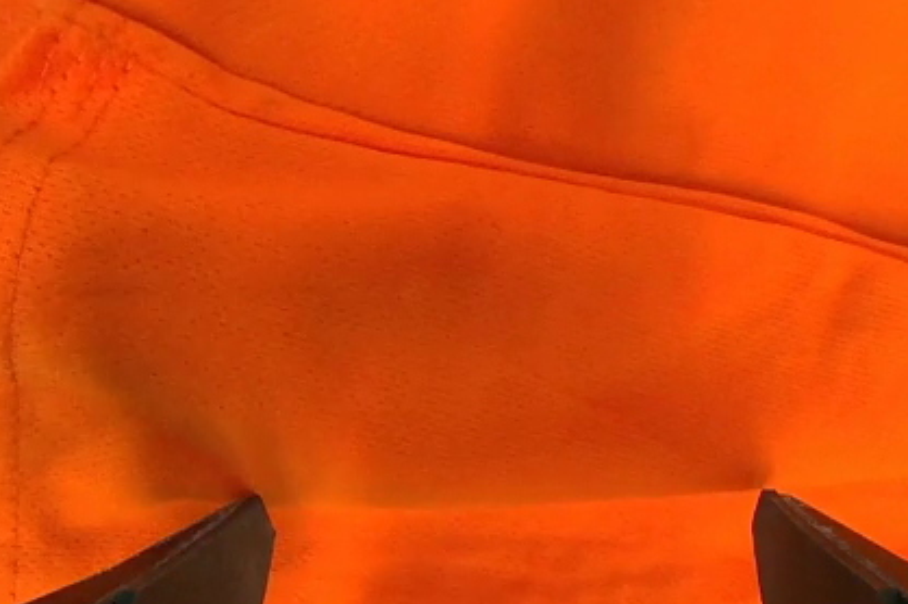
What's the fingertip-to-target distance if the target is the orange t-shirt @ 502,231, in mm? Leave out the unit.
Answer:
50
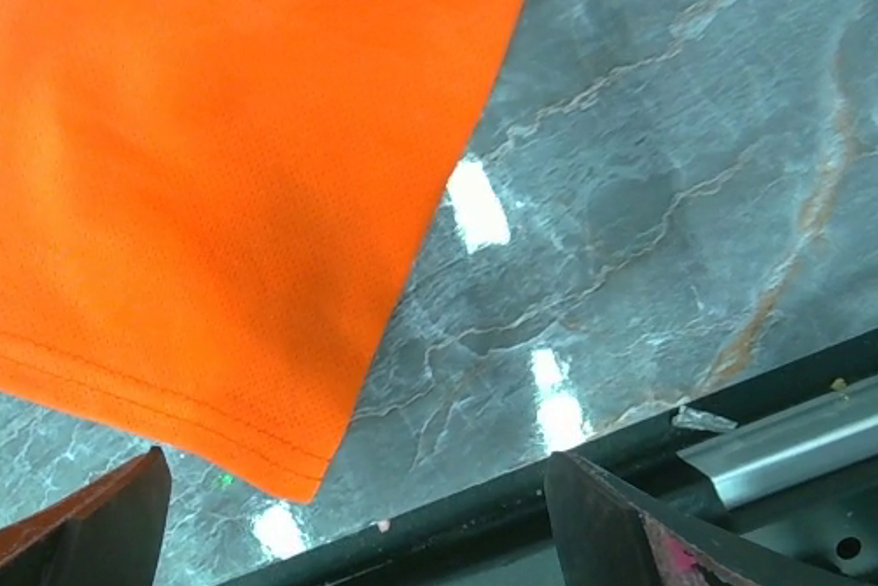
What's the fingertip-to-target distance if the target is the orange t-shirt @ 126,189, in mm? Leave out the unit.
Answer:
84
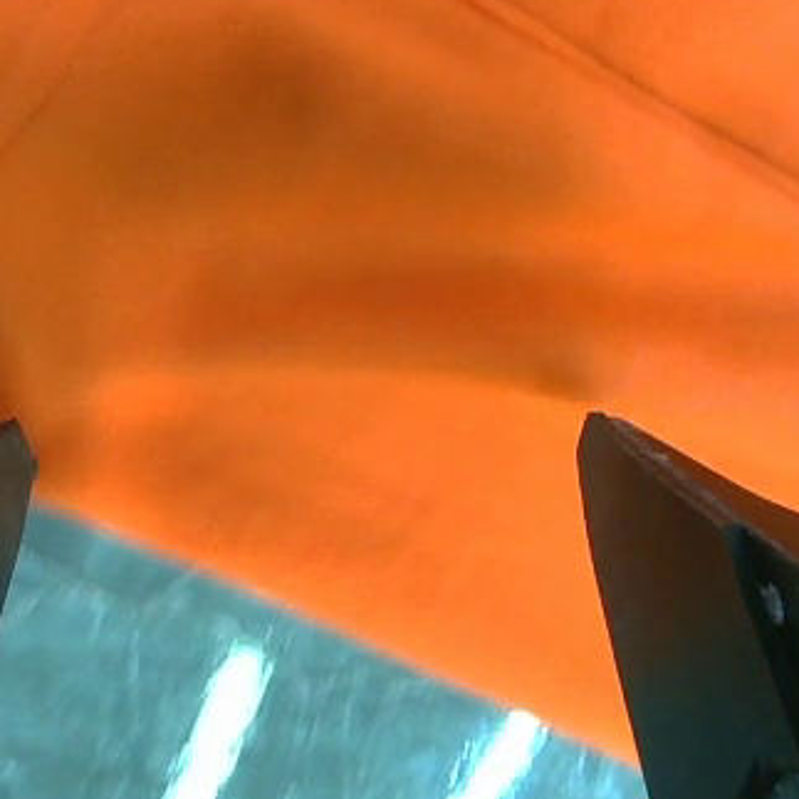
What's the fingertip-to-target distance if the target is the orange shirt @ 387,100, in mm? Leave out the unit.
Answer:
54
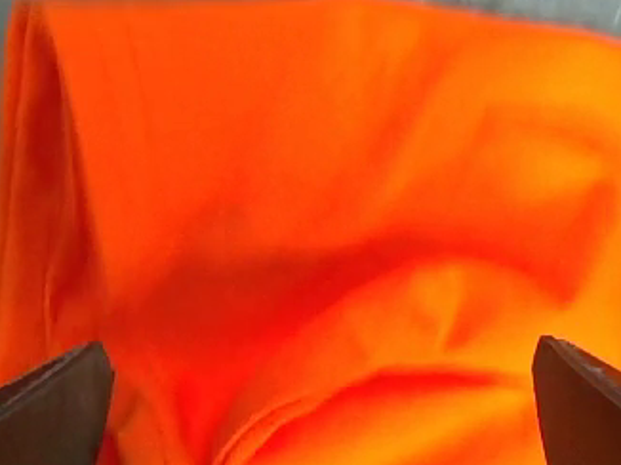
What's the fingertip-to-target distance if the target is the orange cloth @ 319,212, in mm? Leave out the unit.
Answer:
51
